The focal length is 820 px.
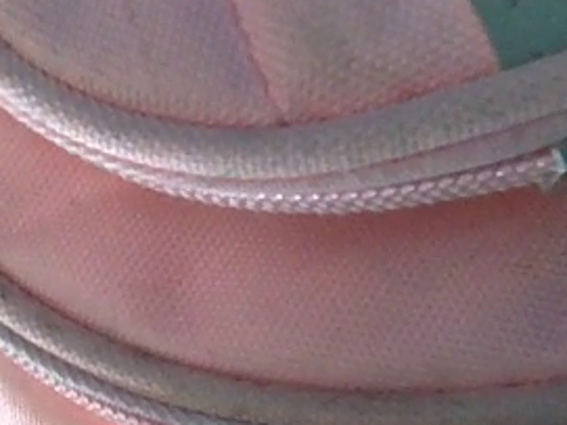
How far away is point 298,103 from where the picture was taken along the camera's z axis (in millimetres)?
74

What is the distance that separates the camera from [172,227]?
85 mm

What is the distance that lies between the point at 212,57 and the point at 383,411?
3.8 centimetres

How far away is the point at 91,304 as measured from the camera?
8.9cm

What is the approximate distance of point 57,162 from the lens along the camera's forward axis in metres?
0.088

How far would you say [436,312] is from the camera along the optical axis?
3.18 inches

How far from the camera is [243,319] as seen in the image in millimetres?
84

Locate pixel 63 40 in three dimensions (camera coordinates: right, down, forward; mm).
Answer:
(-20, -16, 77)

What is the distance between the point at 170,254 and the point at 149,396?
0.64 inches

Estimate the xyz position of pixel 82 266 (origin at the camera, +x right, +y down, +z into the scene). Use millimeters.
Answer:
(-22, 6, 88)

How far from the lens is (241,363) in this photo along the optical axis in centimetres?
8.4

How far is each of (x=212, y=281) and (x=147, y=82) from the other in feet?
0.071

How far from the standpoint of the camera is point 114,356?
89 millimetres

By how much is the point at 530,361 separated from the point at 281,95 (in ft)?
0.115

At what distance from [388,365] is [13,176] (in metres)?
0.045

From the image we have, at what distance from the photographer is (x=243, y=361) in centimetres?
8.4

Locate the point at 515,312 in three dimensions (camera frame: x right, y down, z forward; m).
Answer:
(0.022, 0.010, 0.080)

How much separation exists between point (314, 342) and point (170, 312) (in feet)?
0.052
